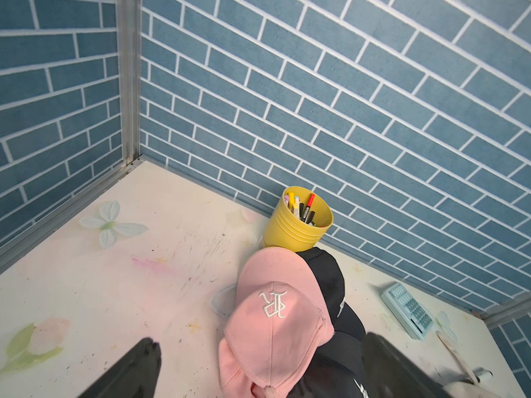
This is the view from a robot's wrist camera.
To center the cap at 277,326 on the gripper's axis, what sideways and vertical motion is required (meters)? right: 0.025; down: 0.192
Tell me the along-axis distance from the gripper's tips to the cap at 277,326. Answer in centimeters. 15.4
